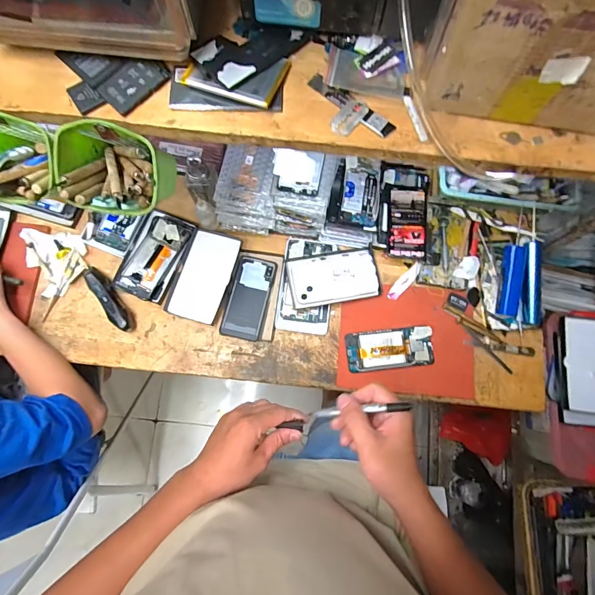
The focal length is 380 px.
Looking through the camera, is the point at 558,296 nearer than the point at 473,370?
No

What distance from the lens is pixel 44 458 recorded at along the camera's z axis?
22.68 inches

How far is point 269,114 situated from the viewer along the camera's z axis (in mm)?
371

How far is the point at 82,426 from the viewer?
63.1 centimetres

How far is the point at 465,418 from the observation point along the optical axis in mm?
1136

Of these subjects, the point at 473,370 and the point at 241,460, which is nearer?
the point at 241,460

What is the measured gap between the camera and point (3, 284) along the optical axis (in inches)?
27.17

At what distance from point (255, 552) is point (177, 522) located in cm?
12.9

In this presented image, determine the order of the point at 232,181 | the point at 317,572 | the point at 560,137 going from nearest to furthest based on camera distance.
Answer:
the point at 317,572 → the point at 560,137 → the point at 232,181

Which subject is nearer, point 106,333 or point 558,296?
point 106,333

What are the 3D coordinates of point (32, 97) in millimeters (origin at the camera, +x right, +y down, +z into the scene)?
(-260, -196, 370)

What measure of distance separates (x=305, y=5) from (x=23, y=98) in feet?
0.940

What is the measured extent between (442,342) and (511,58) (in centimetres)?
49.8

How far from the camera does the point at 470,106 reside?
35.8cm

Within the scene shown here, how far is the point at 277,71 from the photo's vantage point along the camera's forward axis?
1.207ft

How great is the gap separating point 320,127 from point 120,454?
1292 millimetres

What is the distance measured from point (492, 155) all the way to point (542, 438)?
65.9cm

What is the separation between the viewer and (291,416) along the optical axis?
0.464 meters

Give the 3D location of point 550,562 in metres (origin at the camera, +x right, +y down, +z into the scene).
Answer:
(0.487, 0.510, 0.729)

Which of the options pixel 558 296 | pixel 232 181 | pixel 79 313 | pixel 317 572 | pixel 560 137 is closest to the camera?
pixel 317 572

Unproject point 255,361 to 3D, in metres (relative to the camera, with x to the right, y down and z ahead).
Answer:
(-0.078, 0.120, 0.702)

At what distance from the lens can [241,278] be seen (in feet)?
2.391

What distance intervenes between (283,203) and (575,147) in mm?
420
